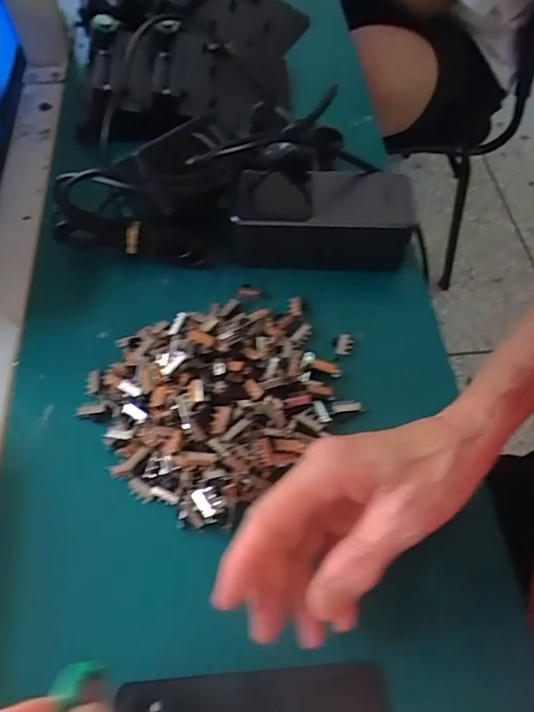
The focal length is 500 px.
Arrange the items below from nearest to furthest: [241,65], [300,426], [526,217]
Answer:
1. [300,426]
2. [241,65]
3. [526,217]

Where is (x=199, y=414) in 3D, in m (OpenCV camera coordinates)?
(-0.039, 0.033, 0.286)

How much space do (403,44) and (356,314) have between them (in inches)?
23.84

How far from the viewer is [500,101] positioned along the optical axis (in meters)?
0.922

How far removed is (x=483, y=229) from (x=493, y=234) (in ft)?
0.105

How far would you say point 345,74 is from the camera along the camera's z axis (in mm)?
659

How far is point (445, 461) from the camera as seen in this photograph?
22.8cm

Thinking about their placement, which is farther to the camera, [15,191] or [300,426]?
[15,191]

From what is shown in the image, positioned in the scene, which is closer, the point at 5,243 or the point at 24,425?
the point at 24,425

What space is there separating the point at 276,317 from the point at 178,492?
13.6cm

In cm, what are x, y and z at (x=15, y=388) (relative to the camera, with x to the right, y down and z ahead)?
(-17.0, 2.2, 33.9)

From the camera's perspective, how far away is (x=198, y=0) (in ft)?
1.684

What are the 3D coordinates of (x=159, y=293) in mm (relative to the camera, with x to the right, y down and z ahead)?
(-79, -46, 369)

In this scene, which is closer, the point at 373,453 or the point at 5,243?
the point at 373,453

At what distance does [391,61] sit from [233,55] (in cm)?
37.6

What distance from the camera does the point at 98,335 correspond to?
357 mm

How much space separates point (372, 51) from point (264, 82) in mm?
288

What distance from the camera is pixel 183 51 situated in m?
0.446

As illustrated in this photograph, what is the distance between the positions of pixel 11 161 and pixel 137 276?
19.0cm

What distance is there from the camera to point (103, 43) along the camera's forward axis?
0.443 meters

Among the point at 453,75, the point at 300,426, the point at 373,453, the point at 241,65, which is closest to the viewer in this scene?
the point at 373,453

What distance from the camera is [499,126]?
3.148 ft

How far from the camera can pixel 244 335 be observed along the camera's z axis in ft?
1.102
